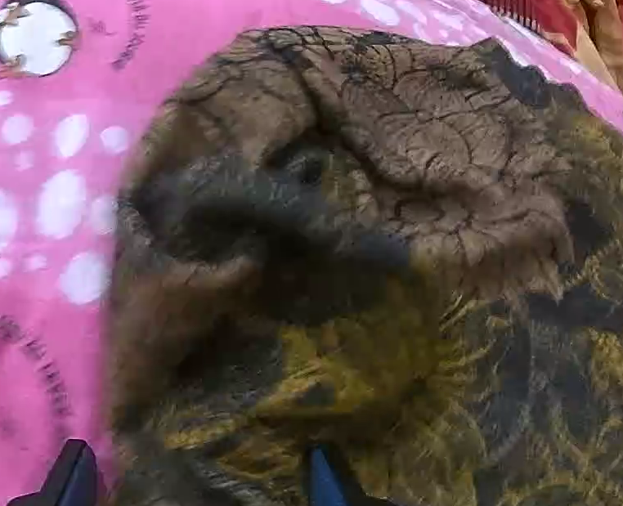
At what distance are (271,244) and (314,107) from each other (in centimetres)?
5.1

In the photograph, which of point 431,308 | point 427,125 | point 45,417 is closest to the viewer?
point 45,417

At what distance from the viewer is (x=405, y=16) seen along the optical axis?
0.204 m

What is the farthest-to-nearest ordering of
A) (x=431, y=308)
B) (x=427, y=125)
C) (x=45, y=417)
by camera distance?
(x=427, y=125) → (x=431, y=308) → (x=45, y=417)

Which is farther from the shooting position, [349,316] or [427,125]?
[427,125]

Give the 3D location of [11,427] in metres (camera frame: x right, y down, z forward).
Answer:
(-0.067, 0.038, 0.093)

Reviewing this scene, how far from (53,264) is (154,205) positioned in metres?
0.034

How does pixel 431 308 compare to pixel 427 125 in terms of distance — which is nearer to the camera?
pixel 431 308

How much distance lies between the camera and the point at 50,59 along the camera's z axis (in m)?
0.144

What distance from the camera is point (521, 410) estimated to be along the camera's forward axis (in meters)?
0.124

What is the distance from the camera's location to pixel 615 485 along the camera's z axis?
4.51 inches

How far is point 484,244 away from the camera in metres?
0.151

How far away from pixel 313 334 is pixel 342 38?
103 millimetres

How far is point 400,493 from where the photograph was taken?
0.363 ft

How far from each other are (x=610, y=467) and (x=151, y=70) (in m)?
0.183

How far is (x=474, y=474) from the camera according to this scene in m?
0.114

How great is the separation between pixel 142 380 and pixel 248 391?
24 millimetres

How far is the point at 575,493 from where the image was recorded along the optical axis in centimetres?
11.1

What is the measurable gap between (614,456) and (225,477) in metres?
0.113

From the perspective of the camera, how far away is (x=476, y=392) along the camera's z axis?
0.411 feet

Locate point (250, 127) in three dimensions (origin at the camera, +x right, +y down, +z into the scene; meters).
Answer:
(-0.015, -0.034, 0.134)

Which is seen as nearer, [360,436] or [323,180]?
[360,436]

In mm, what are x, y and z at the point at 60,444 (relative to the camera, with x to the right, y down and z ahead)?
(-55, 42, 96)
